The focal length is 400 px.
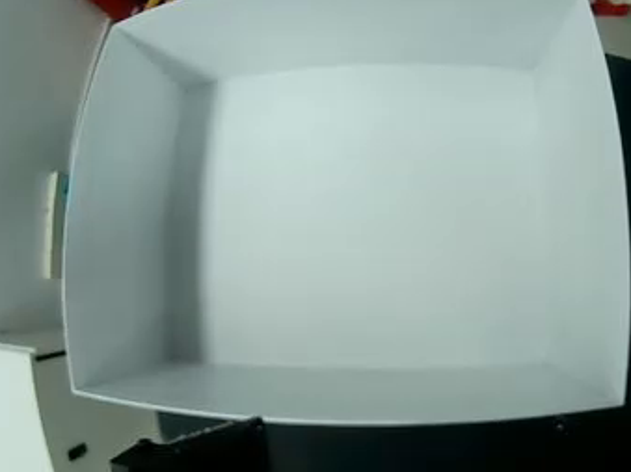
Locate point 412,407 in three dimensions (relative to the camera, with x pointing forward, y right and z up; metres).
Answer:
(0.210, 0.054, -0.101)

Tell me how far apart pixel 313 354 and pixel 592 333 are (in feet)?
0.76

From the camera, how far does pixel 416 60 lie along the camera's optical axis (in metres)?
0.35

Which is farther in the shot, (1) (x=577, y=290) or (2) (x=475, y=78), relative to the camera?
(2) (x=475, y=78)

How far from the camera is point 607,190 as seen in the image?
0.624 feet

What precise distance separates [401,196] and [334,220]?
6.3 cm

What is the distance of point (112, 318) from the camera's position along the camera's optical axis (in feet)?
0.97

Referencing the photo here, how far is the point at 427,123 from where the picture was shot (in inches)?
13.50

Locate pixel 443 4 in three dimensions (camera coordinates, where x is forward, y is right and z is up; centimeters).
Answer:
(25.6, 8.6, 18.3)

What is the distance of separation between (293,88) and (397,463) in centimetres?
37.5

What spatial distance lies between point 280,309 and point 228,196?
12.0cm

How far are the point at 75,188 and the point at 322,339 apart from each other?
0.25 meters

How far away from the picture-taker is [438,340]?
318mm

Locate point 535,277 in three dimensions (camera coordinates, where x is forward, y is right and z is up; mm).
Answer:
(305, 191, -34)

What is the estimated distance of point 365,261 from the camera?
1.116ft

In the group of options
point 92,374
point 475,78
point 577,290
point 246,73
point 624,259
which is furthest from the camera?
point 246,73

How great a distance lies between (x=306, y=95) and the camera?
0.37 m

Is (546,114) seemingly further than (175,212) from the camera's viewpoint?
No

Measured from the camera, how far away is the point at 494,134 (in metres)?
0.33

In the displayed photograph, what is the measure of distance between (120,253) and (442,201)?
0.28 m

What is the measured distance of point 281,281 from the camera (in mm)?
355

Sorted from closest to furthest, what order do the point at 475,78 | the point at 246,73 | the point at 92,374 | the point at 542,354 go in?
1. the point at 92,374
2. the point at 542,354
3. the point at 475,78
4. the point at 246,73

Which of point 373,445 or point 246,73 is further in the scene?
point 246,73
